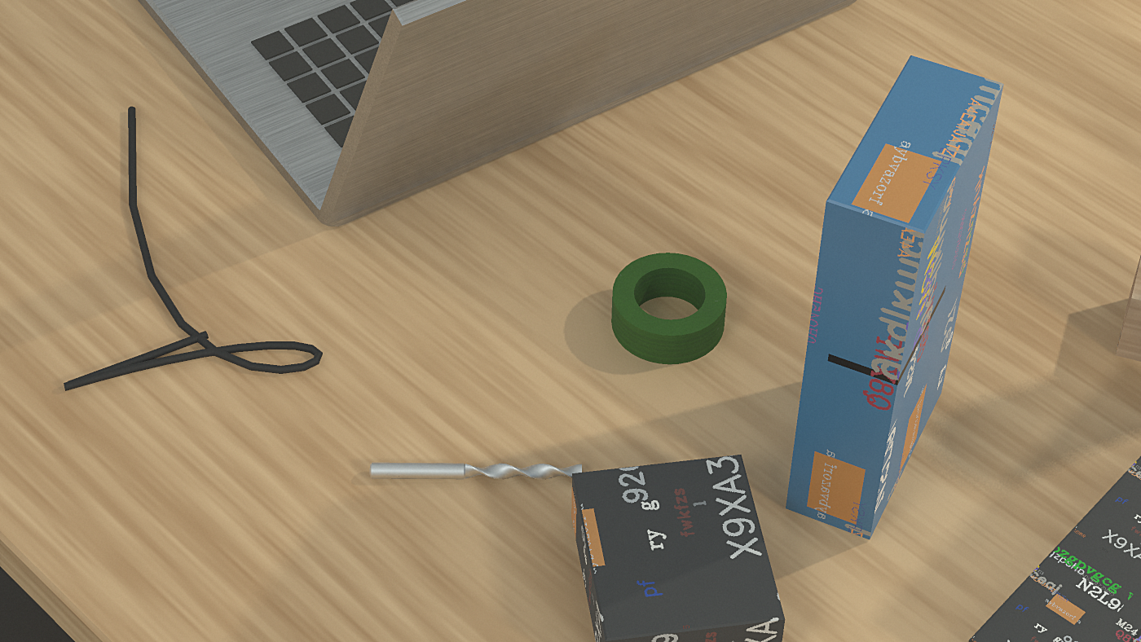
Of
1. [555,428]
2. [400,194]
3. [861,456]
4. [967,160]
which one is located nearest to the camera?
[967,160]

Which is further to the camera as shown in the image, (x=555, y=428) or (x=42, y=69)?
(x=42, y=69)

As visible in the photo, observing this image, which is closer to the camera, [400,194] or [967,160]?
[967,160]

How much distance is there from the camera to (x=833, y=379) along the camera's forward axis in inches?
34.48

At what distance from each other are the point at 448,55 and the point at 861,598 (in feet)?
0.918

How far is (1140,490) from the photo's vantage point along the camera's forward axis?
91.8 cm

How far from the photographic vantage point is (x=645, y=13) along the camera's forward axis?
1.011 metres

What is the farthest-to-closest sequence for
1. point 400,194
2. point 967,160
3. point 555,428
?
point 400,194 → point 555,428 → point 967,160

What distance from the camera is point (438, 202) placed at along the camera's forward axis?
1.069m

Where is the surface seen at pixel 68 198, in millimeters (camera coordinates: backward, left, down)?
(-1068, 239, -58)

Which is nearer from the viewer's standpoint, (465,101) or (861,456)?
(861,456)

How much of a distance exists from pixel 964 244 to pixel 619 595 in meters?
0.198

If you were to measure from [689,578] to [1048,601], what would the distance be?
141 mm

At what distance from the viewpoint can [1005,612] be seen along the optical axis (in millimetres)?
876

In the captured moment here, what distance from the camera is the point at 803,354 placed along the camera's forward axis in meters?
1.005

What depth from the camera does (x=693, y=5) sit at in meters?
1.037

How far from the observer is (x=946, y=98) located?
0.850 metres

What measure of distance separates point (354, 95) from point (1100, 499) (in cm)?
41.4

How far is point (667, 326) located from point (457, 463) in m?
0.114

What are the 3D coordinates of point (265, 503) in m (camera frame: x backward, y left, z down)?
(-0.944, 0.128, 0.077)

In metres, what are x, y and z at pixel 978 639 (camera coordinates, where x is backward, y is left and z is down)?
(-0.867, -0.158, 0.123)

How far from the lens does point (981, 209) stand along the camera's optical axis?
1.069 meters

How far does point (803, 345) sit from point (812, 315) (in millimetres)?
153
